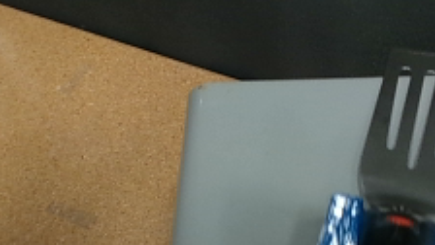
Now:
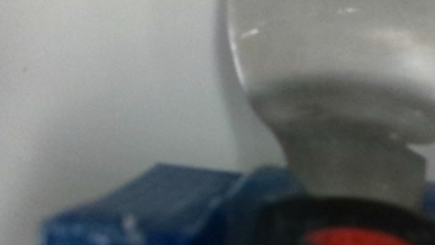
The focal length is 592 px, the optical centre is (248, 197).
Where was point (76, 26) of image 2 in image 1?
[285, 135]
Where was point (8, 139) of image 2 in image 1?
[256, 178]
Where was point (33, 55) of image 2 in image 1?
[266, 145]
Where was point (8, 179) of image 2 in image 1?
[256, 194]
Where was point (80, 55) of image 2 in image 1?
[286, 147]
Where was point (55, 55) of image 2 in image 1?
[276, 146]
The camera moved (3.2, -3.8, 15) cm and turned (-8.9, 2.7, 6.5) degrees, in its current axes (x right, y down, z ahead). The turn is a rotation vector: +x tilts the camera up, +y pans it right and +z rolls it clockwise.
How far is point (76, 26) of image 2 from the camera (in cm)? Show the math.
Same point in image 1: (285, 135)
Lens distortion: small
Corrected for the turn = (285, 135) rotated by (8.9, -2.7, -6.5) degrees = (245, 38)
Disparity in x = 245 - 76 = 169 px
Pixels from centre = 245 - 248 = -3 px
Depth = (focal length * move right - pixels from centre * move ahead) / disparity = (592 * 3.2 - (-3) * 15) / 169 = (1894.4 - (-45)) / 169 = 1939.4 / 169 = 11.5 cm
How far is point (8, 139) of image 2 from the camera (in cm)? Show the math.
Same point in image 1: (256, 178)
Lens distortion: small
Corrected for the turn = (256, 178) rotated by (8.9, -2.7, -6.5) degrees = (220, 86)
Disparity in x = 220 - 8 = 212 px
Pixels from centre = 220 - 248 = -28 px
Depth = (focal length * move right - pixels from centre * move ahead) / disparity = (592 * 3.2 - (-28) * 15) / 212 = (1894.4 - (-420)) / 212 = 2314.4 / 212 = 10.9 cm
